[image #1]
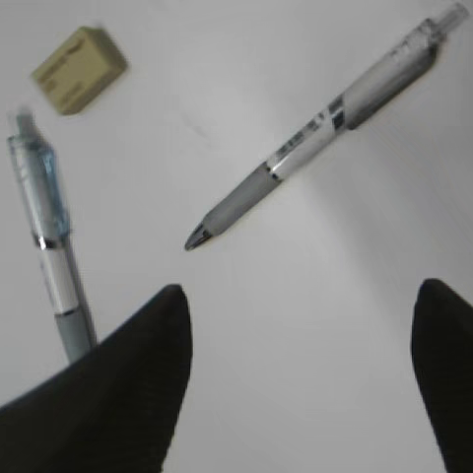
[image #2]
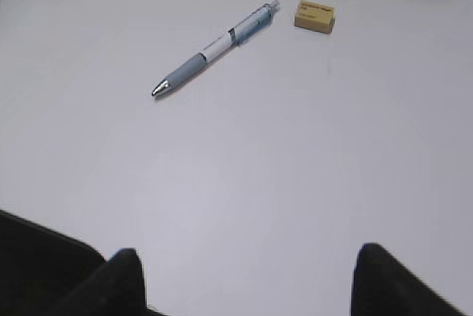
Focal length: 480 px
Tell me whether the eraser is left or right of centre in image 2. Right
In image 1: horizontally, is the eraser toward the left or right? Left
